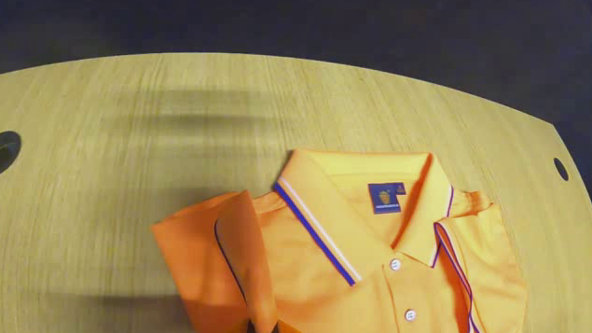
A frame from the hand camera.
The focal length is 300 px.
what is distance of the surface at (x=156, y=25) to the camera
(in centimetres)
~25.5cm
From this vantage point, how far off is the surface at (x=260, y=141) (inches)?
~10.0in
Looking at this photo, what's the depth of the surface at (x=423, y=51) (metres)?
~0.324m
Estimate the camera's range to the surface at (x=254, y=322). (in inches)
~4.8in
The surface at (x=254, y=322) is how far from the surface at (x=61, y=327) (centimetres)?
~14.2cm
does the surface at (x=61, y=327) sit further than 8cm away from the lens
Yes
